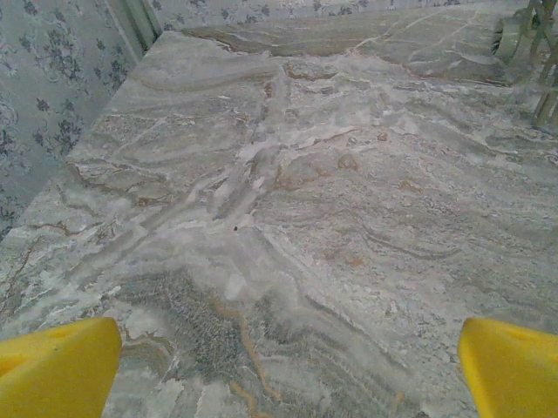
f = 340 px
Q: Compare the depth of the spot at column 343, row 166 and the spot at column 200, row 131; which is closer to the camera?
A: the spot at column 343, row 166
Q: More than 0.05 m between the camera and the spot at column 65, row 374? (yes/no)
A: yes
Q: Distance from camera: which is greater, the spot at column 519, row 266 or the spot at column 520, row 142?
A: the spot at column 520, row 142
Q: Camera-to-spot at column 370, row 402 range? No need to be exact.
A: 0.14 m
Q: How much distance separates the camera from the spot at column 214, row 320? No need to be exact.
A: 0.18 m
